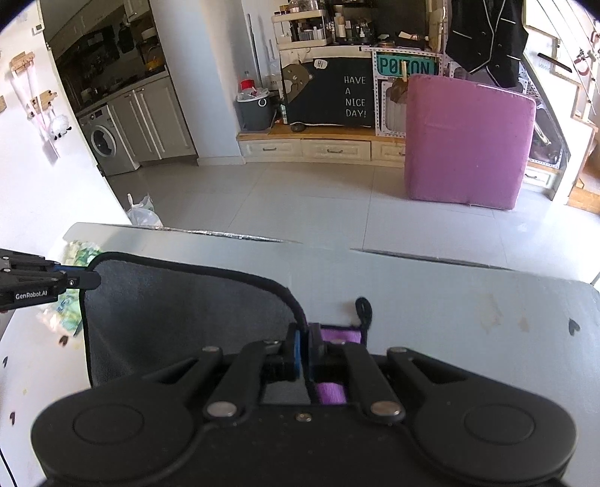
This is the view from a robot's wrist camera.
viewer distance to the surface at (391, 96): 4.6 ft
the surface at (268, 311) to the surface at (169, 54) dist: 7.4 ft
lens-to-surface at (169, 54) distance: 4.8 ft
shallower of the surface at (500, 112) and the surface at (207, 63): the surface at (500, 112)
